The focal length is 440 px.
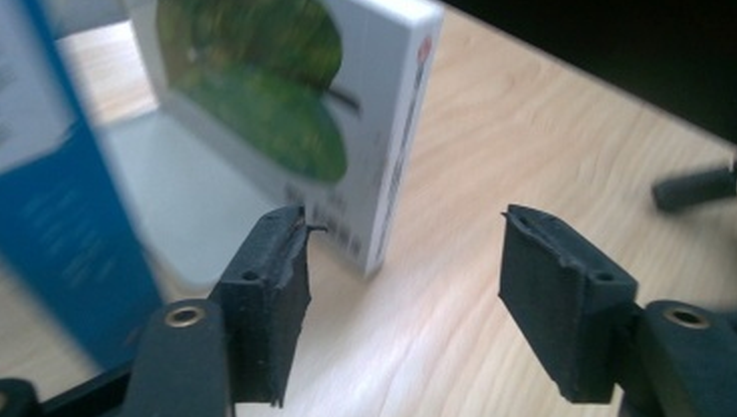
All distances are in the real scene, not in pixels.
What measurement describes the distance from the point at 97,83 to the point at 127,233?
0.24 metres

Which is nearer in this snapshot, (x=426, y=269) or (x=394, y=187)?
(x=394, y=187)

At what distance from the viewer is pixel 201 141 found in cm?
26.0

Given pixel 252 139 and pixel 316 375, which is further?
pixel 252 139

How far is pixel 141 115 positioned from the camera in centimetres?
27.0

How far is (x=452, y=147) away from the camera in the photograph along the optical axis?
29.4 cm

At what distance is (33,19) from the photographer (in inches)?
2.61

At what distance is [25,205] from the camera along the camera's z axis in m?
0.08

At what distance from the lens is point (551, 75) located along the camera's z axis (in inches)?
15.07

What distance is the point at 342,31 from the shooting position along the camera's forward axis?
0.468 feet

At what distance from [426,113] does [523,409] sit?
0.21m

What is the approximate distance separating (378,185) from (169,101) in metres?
0.17

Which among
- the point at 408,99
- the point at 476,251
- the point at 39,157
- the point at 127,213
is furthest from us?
the point at 476,251

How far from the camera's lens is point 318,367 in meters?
0.18

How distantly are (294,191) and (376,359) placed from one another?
89 millimetres

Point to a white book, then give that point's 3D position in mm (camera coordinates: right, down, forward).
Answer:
(336,103), at (-12, -39, 162)

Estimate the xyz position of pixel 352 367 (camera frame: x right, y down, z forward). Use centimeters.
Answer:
(-0.7, 6.8, 18.4)

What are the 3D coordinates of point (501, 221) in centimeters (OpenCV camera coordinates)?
(7.7, 0.8, 25.5)
